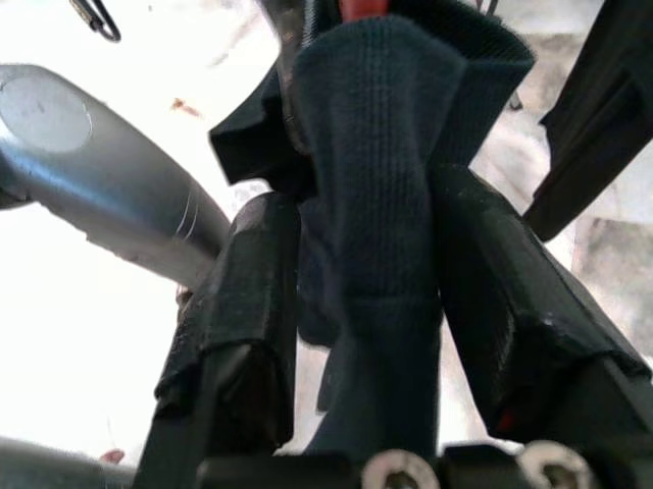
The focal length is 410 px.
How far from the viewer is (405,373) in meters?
0.084

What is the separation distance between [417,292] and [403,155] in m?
0.026

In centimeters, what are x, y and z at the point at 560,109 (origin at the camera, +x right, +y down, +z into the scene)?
(44.5, -24.8, 78.7)

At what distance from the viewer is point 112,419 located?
29.52 inches

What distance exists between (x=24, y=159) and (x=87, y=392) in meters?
0.671

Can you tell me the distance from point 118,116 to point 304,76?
11.08 inches

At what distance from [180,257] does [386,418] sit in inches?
11.95

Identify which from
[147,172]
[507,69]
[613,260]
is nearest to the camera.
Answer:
[507,69]

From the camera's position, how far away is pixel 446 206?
0.080 meters

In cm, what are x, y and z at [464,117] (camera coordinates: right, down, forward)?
(3.2, -2.8, 9.6)

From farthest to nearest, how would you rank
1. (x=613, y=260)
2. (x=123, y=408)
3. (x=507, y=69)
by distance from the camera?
(x=613, y=260) → (x=123, y=408) → (x=507, y=69)

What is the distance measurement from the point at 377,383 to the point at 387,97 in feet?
0.183

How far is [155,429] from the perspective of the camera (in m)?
0.064

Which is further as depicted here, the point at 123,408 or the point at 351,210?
the point at 123,408

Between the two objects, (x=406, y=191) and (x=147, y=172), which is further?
(x=147, y=172)

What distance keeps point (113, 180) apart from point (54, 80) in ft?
0.242

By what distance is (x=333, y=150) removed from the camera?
0.079 meters

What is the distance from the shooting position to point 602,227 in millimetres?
948

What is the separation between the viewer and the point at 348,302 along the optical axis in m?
0.086

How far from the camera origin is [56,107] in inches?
10.62

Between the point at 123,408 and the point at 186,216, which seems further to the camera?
the point at 123,408

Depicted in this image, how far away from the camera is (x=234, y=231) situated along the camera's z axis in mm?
82

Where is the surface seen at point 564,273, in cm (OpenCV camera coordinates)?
(3.7, 0.5, 6.4)
